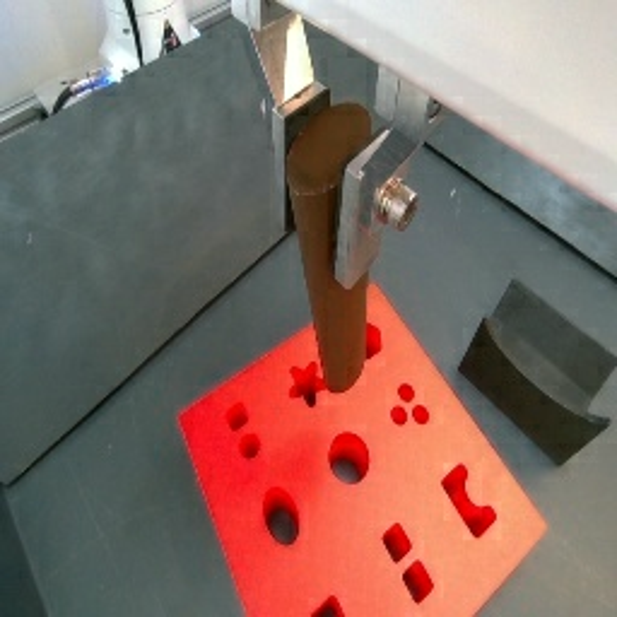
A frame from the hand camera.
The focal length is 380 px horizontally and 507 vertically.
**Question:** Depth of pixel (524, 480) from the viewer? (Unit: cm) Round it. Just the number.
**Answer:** 37

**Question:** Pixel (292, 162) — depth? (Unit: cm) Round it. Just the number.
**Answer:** 12

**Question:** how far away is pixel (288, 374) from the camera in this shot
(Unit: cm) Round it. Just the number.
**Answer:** 36

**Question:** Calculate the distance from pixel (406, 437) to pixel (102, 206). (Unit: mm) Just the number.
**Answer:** 348

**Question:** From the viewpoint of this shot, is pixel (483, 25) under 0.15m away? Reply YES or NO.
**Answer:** YES.

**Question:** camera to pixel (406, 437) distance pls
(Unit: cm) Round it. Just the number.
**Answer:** 34

